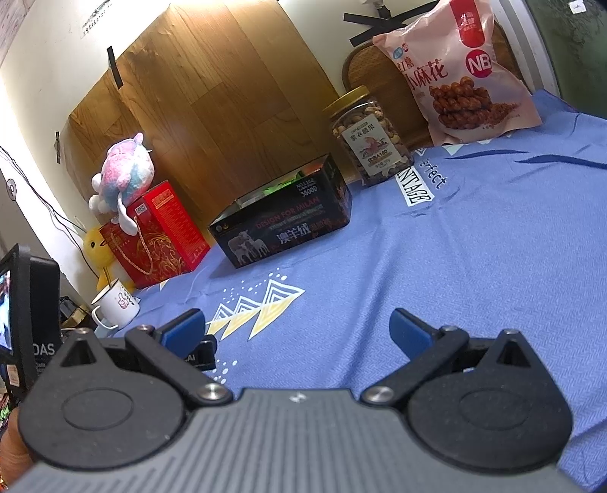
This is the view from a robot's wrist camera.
- 3D distance between the pink snack bag at (455, 72) and pixel (478, 139): 4.3 inches
- the pink snack bag at (455, 72) depth from viewpoint: 11.8 inches
- range to pixel (105, 221): 26.3 inches
- closest between pixel (120, 270) and pixel (269, 273): pixel (269, 273)
- lens-to-pixel (178, 266) distance: 22.7 inches
- distance from camera to pixel (388, 212): 12.3 inches
